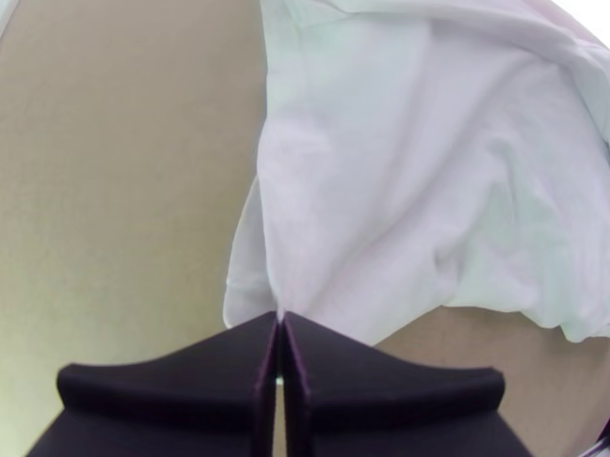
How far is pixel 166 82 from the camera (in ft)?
0.642

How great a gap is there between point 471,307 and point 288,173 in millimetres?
169

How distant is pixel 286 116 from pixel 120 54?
5.53 inches

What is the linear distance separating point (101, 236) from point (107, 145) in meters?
0.062

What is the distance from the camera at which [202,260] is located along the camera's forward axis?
0.190 metres

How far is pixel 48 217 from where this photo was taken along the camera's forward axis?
172 millimetres

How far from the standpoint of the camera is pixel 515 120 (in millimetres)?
247

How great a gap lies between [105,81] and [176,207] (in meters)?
0.116

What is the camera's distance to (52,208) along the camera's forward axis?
173 millimetres

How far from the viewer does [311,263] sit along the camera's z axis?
177 mm

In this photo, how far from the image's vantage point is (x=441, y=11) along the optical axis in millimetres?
225

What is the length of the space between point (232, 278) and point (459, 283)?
159 mm

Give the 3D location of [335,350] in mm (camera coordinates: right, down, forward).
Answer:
(7, 26, 66)

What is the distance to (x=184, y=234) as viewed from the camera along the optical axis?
0.189m

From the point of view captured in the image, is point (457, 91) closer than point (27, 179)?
No

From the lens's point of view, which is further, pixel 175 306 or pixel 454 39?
pixel 454 39

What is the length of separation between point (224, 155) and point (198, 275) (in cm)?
7.7

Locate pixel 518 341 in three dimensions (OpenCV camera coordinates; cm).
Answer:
(19.0, 9.7, 22.9)

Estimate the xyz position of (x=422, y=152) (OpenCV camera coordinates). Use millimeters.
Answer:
(83, -53, 215)

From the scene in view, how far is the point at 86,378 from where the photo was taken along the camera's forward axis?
0.034m

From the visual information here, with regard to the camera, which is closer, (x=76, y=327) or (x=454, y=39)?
(x=76, y=327)
